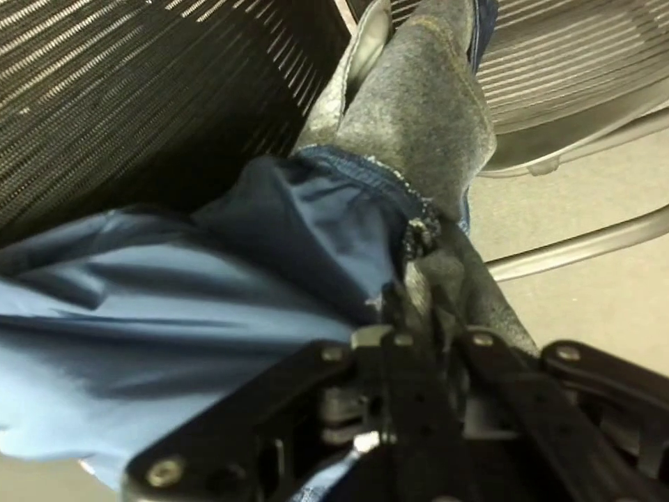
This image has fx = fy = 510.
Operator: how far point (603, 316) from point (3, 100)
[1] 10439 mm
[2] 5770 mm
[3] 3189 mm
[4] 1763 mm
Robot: 4
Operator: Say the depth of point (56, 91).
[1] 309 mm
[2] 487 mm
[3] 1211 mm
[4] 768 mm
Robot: 1
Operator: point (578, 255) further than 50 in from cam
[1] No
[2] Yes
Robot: 1
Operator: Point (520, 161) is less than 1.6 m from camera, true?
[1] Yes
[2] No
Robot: 1
